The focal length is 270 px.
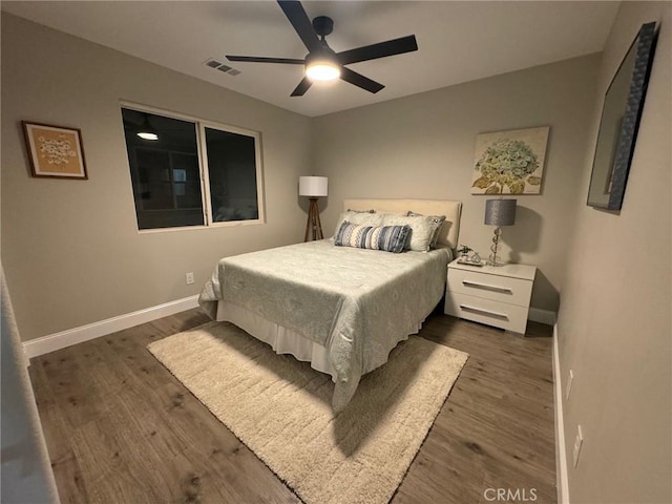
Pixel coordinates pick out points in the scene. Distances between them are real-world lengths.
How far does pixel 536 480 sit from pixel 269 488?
122 centimetres

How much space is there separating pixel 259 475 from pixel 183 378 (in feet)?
3.12

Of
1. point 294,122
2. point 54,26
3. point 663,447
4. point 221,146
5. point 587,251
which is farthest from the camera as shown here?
point 294,122

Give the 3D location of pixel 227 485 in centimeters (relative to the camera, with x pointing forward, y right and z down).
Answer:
(124, -49, 106)

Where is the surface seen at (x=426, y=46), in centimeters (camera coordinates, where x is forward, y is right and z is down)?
(225, 75, -169)

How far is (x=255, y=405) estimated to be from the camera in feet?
5.47

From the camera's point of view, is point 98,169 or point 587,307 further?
point 98,169

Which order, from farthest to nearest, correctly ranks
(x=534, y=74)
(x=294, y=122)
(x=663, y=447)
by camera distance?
1. (x=294, y=122)
2. (x=534, y=74)
3. (x=663, y=447)

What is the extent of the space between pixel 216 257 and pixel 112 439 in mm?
2113

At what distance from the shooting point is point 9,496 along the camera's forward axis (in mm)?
385

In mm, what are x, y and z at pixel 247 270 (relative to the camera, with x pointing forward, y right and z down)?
(2193, -714, 148)

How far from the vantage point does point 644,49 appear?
0.98m

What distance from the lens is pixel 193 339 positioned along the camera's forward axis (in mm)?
2389

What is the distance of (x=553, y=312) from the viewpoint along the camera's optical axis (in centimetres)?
270

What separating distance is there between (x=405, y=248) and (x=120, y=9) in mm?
2927

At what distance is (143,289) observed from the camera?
271 cm

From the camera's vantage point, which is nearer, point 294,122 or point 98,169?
point 98,169

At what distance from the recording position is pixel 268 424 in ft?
5.04

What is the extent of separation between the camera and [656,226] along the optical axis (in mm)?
726

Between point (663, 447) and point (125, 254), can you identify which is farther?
point (125, 254)

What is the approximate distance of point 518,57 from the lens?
2385mm

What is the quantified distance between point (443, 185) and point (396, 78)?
4.13 feet

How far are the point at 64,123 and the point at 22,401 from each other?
2.72 metres
